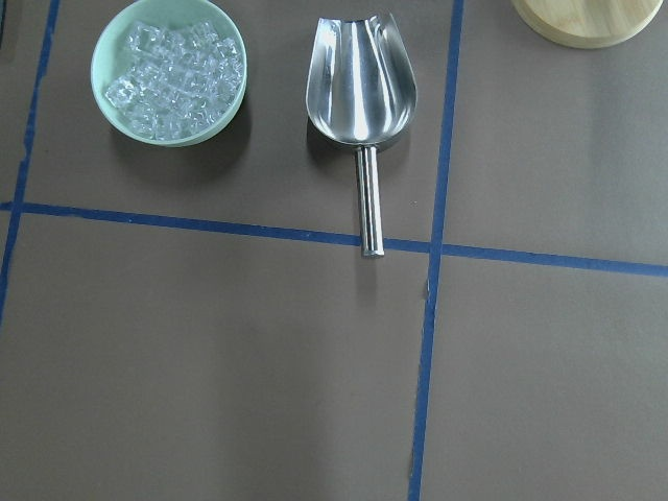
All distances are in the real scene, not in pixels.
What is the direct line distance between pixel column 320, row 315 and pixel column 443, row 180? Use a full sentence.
A string stretched from pixel column 320, row 315 to pixel column 443, row 180 would measure 6.7 inches.
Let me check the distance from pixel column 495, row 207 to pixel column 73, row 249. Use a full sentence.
From pixel column 495, row 207 to pixel column 73, row 249 it is 15.6 inches.
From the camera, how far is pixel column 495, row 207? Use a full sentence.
The distance from the camera to pixel column 495, row 207 is 17.5 inches.
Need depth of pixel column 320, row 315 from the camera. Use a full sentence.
Pixel column 320, row 315 lies at roughly 17.4 inches from the camera.
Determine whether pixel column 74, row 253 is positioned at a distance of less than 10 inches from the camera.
no
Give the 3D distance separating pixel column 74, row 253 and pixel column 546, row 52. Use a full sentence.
A straight line from pixel column 74, row 253 to pixel column 546, row 52 would be 19.1 inches long.
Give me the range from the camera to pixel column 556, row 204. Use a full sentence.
The estimated depth of pixel column 556, row 204 from the camera is 17.4 inches.
